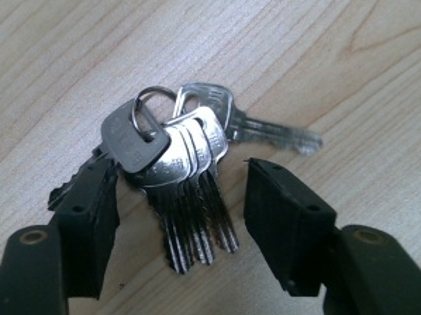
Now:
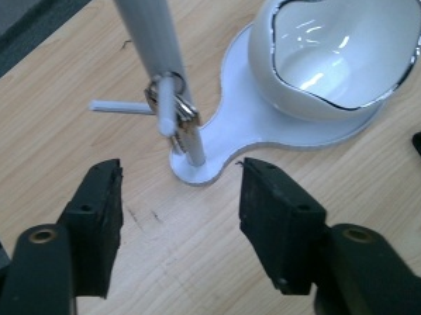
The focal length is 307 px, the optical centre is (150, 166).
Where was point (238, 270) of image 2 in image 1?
[41, 49]
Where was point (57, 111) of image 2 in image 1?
out of view
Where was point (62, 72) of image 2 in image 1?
out of view
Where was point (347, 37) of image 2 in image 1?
out of view
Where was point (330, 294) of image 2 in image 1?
on the gripper
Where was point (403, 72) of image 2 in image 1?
out of view
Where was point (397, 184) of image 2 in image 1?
out of view
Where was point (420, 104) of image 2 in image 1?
out of view
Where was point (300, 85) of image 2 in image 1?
out of view
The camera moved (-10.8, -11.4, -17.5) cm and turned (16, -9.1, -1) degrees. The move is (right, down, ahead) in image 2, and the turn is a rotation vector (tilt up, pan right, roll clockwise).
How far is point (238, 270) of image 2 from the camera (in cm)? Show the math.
In image 1: (41, 49)
Lens distortion: small
Corrected for the turn = (41, 49) rotated by (-16, 9.1, 1) degrees = (100, 141)
Parallax in x = 100 - 238 = -138 px
Pixels from centre = 100 - 150 = -50 px
Depth = (focal length · move right - pixels from centre · move ahead) / parallax = (307 · (-10.8) - (-50) · (-17.5)) / (-138) = (-3315.6 - 875) / (-138) = -4190.6 / (-138) = 30.4 cm
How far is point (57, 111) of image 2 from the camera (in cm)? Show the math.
In image 1: out of view, so can't triangulate
Estimated depth ≈ 39.9 cm
